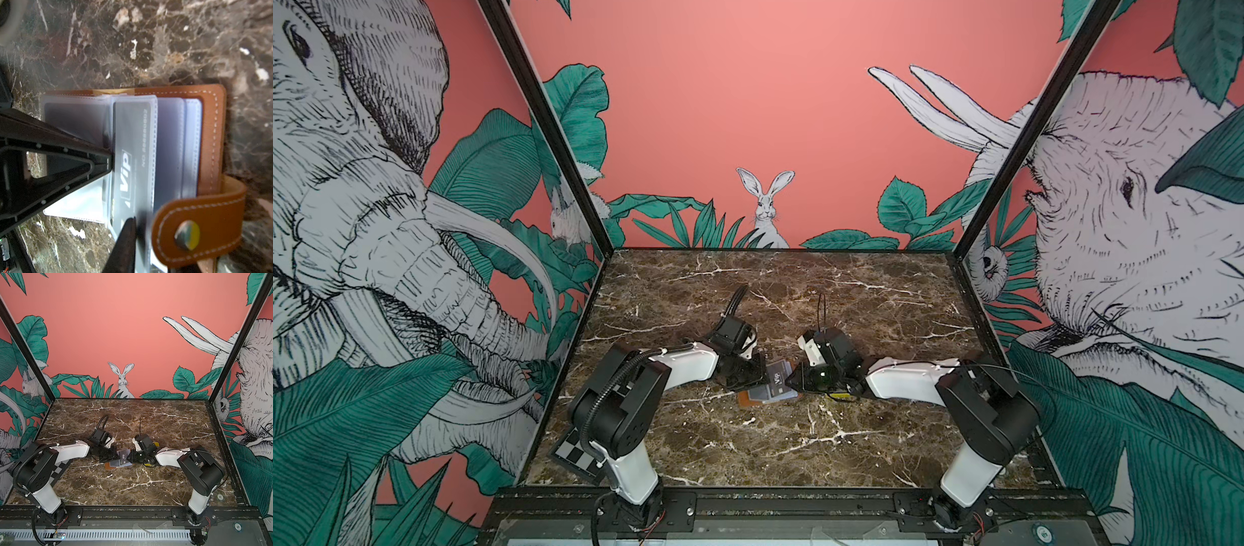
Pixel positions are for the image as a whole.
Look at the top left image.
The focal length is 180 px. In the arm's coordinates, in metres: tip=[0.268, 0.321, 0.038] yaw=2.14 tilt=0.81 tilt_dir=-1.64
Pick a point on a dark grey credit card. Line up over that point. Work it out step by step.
Dark grey credit card: pixel (131, 136)
Where the gripper would land: (171, 210)
Offset right in the picture ~ -0.016 m
Offset up in the picture ~ 0.044 m
Picture right, in the arm's axes = (cos(yaw), sin(yaw)) = (cos(2.14), sin(2.14)) = (-0.539, 0.842)
Picture up, in the arm's axes = (-sin(yaw), cos(yaw)) = (-0.842, -0.539)
Move = offset right * picture right + offset up * picture up = -0.016 * (-0.539, 0.842) + 0.044 * (-0.842, -0.539) = (-0.028, -0.037) m
Goal = tip + move = (0.268, 0.321) + (-0.028, -0.037) = (0.240, 0.284) m
Length of the move = sqrt((-0.028)**2 + (-0.037)**2) = 0.046 m
Already lined up (within 0.02 m)? 0.046 >= 0.02, so no
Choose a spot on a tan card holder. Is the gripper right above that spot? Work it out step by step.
Tan card holder: pixel (210, 130)
Where the gripper would land: (171, 210)
Offset right in the picture ~ 0.028 m
Offset up in the picture ~ 0.048 m
Picture right, in the arm's axes = (cos(yaw), sin(yaw)) = (cos(2.14), sin(2.14)) = (-0.539, 0.842)
Picture up, in the arm's axes = (-sin(yaw), cos(yaw)) = (-0.842, -0.539)
Move = offset right * picture right + offset up * picture up = 0.028 * (-0.539, 0.842) + 0.048 * (-0.842, -0.539) = (-0.056, -0.002) m
Goal = tip + move = (0.268, 0.321) + (-0.056, -0.002) = (0.212, 0.319) m
Length of the move = sqrt((-0.056)**2 + (-0.002)**2) = 0.056 m
Lined up (within 0.02 m)? 0.056 >= 0.02, so no
